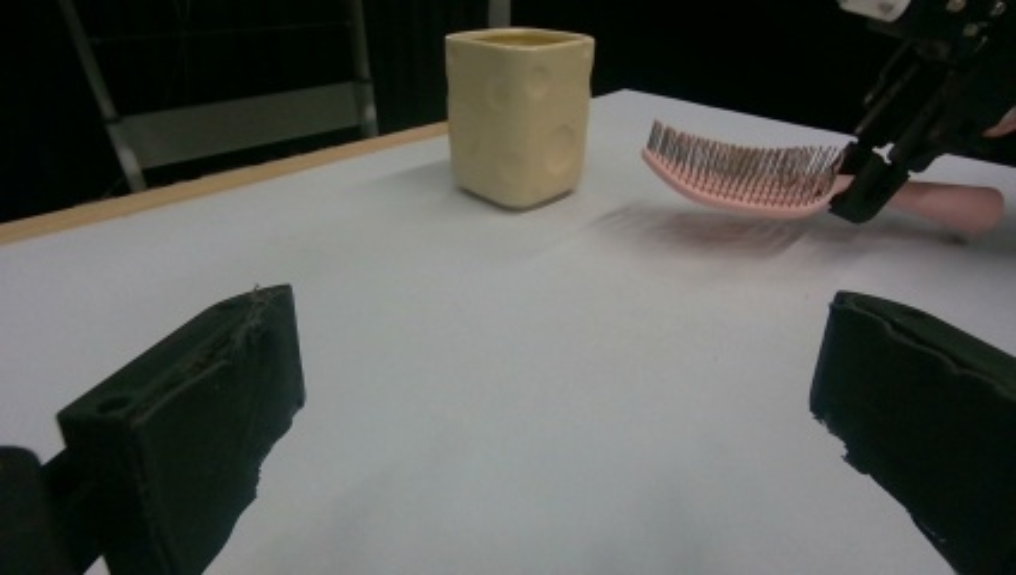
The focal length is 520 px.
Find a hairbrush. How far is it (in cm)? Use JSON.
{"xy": [770, 183], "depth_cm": 32.4}
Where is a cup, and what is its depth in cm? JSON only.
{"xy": [521, 68], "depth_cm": 31.7}
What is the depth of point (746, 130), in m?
0.553
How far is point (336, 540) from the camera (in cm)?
16.4
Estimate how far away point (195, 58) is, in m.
1.468
